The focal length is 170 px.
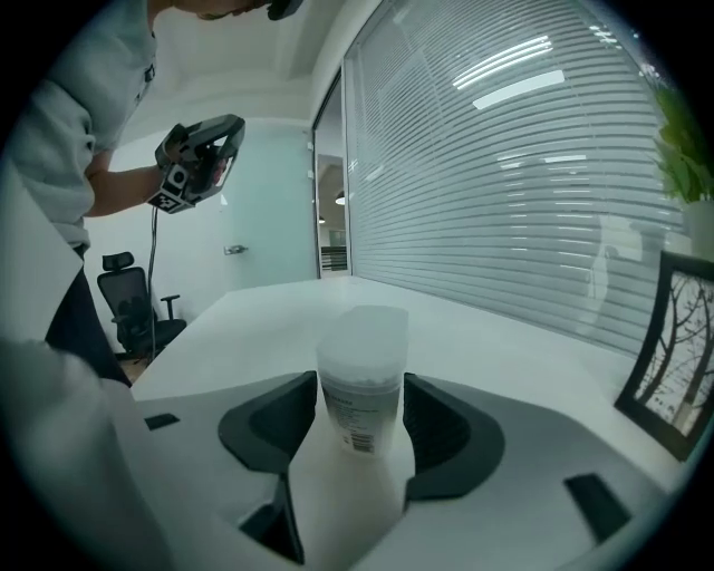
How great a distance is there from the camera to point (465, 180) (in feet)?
1.08

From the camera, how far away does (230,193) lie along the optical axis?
1.26 metres

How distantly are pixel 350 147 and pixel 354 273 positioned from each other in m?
0.71

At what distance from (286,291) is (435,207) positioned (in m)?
0.57

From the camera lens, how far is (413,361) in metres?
0.20

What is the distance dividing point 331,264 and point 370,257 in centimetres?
148.9

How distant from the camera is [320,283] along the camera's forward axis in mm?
718

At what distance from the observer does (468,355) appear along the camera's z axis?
0.19 meters

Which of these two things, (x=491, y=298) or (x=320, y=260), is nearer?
(x=491, y=298)

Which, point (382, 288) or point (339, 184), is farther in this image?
point (339, 184)

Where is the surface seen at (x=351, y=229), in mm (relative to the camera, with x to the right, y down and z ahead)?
(-34, -303, 880)

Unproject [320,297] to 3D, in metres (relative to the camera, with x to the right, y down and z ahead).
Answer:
(-0.116, 0.037, 0.508)

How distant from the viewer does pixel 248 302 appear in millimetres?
471

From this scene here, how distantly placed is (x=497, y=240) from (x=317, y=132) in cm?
212.4

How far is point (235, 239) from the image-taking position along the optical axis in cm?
136.5

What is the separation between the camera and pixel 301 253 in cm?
166.3

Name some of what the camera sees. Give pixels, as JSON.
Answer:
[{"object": "cotton swab container", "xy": [359, 380]}, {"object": "office chair", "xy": [134, 306]}]

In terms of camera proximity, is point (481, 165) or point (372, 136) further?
point (372, 136)
